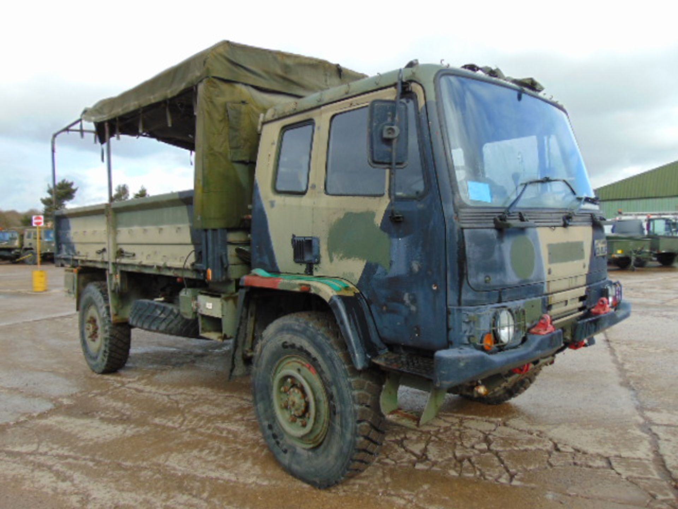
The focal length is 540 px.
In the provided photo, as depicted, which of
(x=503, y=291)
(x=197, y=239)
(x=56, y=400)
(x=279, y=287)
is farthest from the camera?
(x=56, y=400)

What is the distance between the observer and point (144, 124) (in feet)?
19.5

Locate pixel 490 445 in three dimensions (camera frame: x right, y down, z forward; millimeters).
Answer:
(1139, 1434, 4094)

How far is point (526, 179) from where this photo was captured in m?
3.43

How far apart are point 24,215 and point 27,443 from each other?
57.3m

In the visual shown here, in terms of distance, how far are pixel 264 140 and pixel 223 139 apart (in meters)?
0.40

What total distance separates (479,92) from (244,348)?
96.7 inches

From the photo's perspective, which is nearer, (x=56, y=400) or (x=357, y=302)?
(x=357, y=302)

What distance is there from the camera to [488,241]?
299 cm

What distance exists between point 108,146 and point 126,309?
72.6 inches

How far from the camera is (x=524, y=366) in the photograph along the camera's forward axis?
3.27 meters

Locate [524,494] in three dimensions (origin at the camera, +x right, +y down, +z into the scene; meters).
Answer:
(1.14, 1.48, 3.35)

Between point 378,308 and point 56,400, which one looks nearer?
point 378,308

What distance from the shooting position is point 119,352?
6.25 meters

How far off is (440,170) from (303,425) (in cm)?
185

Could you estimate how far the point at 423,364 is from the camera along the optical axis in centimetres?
305

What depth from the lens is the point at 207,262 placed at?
175 inches

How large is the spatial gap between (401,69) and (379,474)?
2.60 meters

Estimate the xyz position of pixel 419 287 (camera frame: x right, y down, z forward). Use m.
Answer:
(0.45, 0.19, 3.04)

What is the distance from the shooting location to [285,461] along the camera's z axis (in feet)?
12.0

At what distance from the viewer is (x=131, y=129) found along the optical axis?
613 cm

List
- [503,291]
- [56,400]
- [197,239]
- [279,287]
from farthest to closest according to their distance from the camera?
[56,400] → [197,239] → [279,287] → [503,291]

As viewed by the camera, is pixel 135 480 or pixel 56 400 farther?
pixel 56 400
